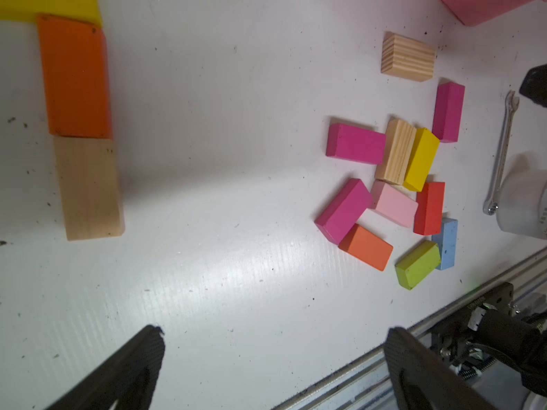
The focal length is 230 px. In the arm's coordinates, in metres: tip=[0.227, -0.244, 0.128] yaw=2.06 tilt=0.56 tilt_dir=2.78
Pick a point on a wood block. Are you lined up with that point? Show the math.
Wood block: at (86, 165)
Going straight down, the gripper lands at: (218, 256)
Error right in the image ≈ -0.081 m
Error up in the image ≈ 0.068 m
Image right, in the arm's axes = (cos(yaw), sin(yaw)) = (cos(2.06), sin(2.06)) = (-0.470, 0.883)
Image up, in the arm's axes = (-sin(yaw), cos(yaw)) = (-0.883, -0.470)
Move = error right * image right + error up * image up = -0.081 * (-0.470, 0.883) + 0.068 * (-0.883, -0.470) = (-0.022, -0.103) m
Goal = tip + move = (0.227, -0.244) + (-0.022, -0.103) = (0.205, -0.347) m
Length of the move = sqrt((-0.022)^2 + (-0.103)^2) = 0.105 m
Lined up (within 0.02 m)? 0.105 >= 0.02, so no
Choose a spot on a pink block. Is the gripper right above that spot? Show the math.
Pink block: at (351, 201)
Going straight down, the gripper lands at: (218, 256)
Error right in the image ≈ 0.125 m
Error up in the image ≈ 0.041 m
Image right, in the arm's axes = (cos(yaw), sin(yaw)) = (cos(2.06), sin(2.06)) = (-0.470, 0.883)
Image up, in the arm's axes = (-sin(yaw), cos(yaw)) = (-0.883, -0.470)
Move = error right * image right + error up * image up = 0.125 * (-0.470, 0.883) + 0.041 * (-0.883, -0.470) = (-0.095, 0.091) m
Goal = tip + move = (0.227, -0.244) + (-0.095, 0.091) = (0.132, -0.153) m
Length of the move = sqrt((-0.095)^2 + 0.091^2) = 0.132 m
Lined up (within 0.02 m)? 0.132 >= 0.02, so no
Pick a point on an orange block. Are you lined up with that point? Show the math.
Orange block: at (72, 42)
Going straight down, the gripper lands at: (218, 256)
Error right in the image ≈ -0.083 m
Error up in the image ≈ 0.134 m
Image right, in the arm's axes = (cos(yaw), sin(yaw)) = (cos(2.06), sin(2.06)) = (-0.470, 0.883)
Image up, in the arm's axes = (-sin(yaw), cos(yaw)) = (-0.883, -0.470)
Move = error right * image right + error up * image up = -0.083 * (-0.470, 0.883) + 0.134 * (-0.883, -0.470) = (-0.079, -0.136) m
Goal = tip + move = (0.227, -0.244) + (-0.079, -0.136) = (0.148, -0.380) m
Length of the move = sqrt((-0.079)^2 + (-0.136)^2) = 0.157 m
Lined up (within 0.02 m)? 0.157 >= 0.02, so no
